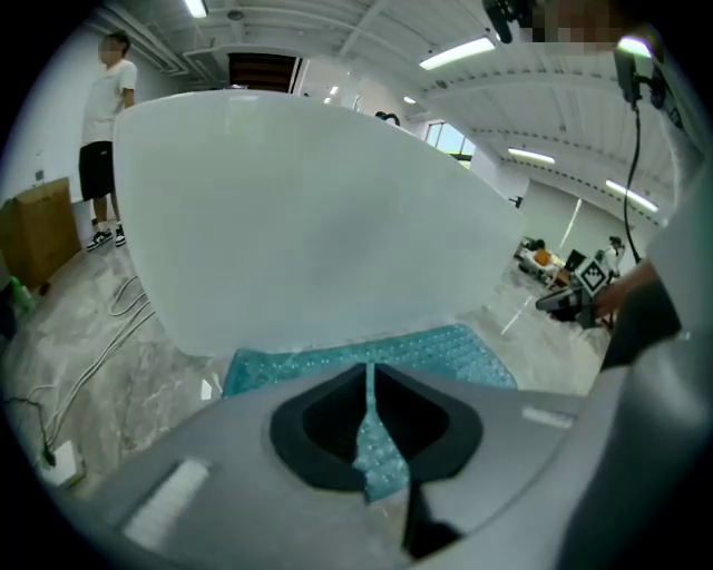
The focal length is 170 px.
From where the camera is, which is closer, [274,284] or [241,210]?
[241,210]

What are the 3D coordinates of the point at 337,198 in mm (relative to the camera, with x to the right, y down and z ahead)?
(-44, -151, 279)

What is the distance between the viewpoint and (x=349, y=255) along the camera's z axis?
35.3cm

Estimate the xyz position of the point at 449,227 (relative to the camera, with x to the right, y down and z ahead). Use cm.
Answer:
(23.9, -15.2, 41.8)

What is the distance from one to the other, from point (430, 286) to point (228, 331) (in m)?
0.582

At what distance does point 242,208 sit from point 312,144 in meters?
0.153

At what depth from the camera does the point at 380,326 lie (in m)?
0.525

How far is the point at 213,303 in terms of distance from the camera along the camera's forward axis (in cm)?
28.8

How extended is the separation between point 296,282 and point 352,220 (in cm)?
16.9

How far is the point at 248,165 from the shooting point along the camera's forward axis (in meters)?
0.197

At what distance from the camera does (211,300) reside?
28.3 centimetres

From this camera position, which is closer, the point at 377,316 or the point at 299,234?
the point at 299,234

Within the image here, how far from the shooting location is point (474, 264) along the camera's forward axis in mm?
576

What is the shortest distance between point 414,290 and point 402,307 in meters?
0.069

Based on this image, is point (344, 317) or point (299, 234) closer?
point (299, 234)

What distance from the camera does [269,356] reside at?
0.367 meters

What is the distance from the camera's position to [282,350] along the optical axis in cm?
41.0

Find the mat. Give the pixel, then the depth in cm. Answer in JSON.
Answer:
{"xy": [447, 347], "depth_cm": 53.3}
